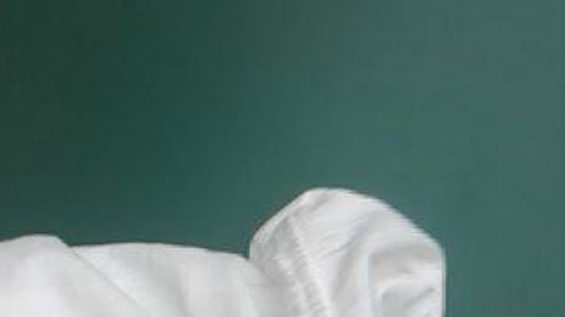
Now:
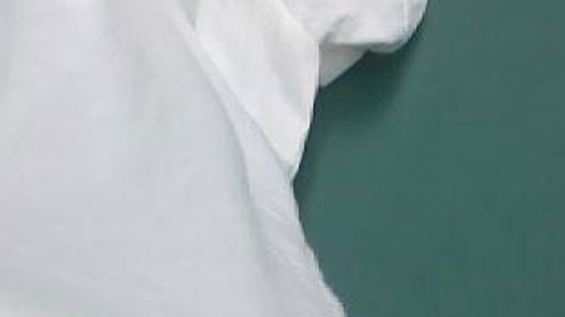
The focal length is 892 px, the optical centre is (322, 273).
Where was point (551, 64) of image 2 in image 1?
out of view
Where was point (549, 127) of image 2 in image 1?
out of view
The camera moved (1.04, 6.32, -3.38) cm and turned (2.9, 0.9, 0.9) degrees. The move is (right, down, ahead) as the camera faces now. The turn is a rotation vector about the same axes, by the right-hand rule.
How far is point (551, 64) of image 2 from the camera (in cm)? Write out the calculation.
Match in image 1: out of view, so can't triangulate
Depth ≈ 41.4 cm
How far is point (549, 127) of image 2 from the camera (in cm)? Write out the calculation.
Match in image 1: out of view, so can't triangulate
Depth ≈ 40.0 cm
